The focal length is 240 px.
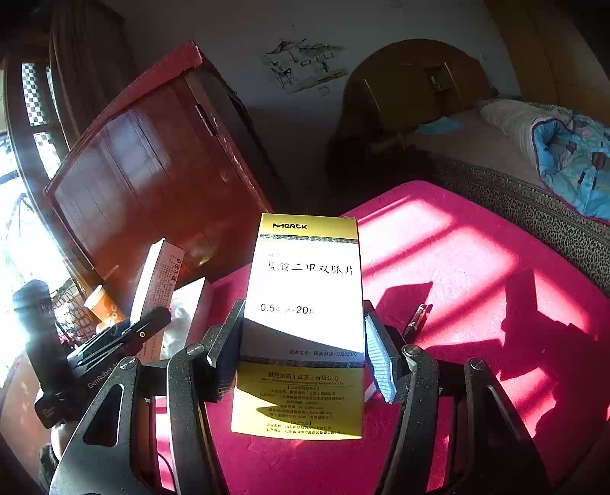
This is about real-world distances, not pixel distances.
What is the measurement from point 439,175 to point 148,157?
133.0 cm

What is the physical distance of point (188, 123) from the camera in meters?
0.384

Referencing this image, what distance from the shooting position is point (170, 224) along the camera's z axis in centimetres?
47.9

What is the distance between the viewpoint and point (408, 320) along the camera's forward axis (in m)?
0.244

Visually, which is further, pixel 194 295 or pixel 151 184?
pixel 194 295

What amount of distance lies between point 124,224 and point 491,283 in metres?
0.716

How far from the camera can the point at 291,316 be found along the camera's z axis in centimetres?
10.5

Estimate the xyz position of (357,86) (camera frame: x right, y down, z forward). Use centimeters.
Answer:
(40.8, -121.0, 141.5)

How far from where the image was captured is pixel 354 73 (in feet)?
4.645

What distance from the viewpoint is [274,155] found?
5.414ft

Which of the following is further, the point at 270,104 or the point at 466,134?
the point at 270,104

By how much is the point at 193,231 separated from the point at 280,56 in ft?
5.290

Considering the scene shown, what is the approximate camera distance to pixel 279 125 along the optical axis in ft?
5.111

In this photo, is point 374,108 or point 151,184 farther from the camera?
point 374,108

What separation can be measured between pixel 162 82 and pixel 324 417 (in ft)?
1.789

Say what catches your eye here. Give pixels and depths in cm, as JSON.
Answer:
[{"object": "Merck medicine box", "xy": [305, 304], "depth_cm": 10.8}]

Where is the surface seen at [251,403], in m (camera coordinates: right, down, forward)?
(-0.022, 0.067, 0.084)

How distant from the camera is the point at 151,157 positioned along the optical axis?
15.71 inches
